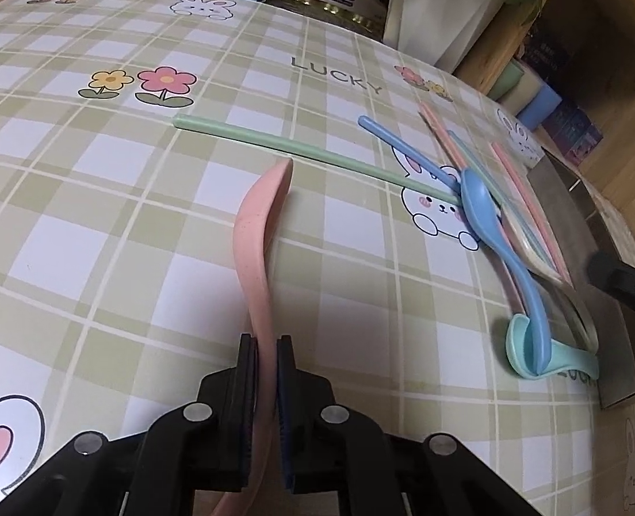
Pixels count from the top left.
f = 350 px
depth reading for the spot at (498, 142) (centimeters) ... 37.5
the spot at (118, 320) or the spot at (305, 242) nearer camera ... spot at (118, 320)
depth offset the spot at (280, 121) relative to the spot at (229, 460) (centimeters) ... 15.8
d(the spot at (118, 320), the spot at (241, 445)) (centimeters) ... 7.7
